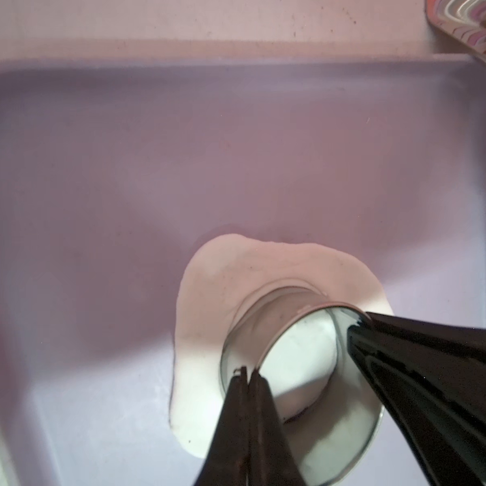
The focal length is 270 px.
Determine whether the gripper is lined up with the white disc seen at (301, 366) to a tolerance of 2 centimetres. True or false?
False

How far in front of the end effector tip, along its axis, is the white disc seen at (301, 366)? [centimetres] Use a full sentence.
The gripper's remaining advance to be level with the white disc seen at (301, 366) is 3 centimetres.

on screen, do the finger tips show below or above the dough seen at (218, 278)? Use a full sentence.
The finger tips appear below the dough seen at (218, 278) in the picture.

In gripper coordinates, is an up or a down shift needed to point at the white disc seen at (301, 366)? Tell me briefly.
You'd move down.

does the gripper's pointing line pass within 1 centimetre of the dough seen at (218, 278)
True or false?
False

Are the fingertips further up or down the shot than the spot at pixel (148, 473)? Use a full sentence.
In the shot, the fingertips appear further up.

